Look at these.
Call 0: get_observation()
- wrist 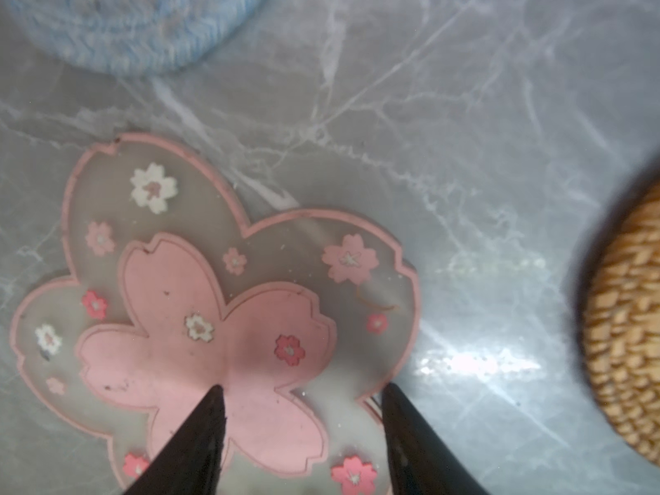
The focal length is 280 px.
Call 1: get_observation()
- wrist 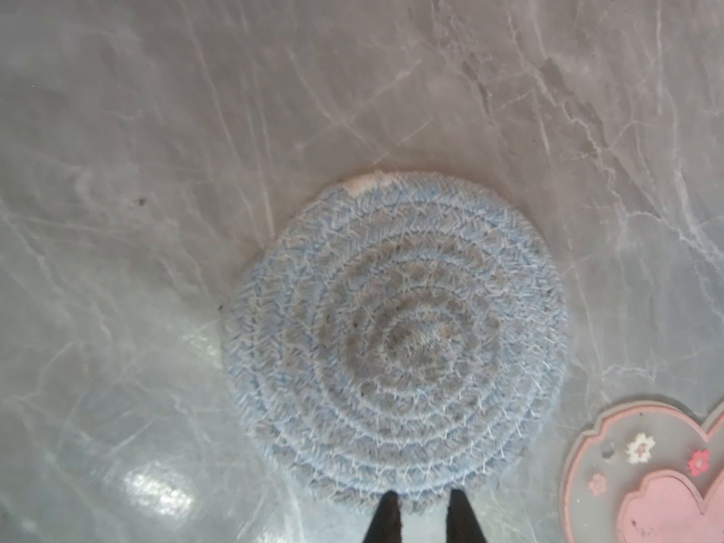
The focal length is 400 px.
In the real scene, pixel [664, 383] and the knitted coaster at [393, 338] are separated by 10.6 cm, point to point.
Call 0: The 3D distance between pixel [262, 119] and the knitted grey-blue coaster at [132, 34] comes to 3.8 cm.
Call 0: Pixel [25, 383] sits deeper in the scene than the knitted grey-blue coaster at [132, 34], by 4.0 cm.
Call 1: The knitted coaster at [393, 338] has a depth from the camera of 12.7 cm.
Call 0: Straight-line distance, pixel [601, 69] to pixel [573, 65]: 0.6 cm.
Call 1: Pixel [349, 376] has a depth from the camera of 12.7 cm.
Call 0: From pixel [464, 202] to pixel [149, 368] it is 12.0 cm.
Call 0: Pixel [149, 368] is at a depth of 9.9 cm.
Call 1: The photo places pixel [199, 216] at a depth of 12.3 cm.
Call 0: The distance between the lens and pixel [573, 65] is 7.1 cm.
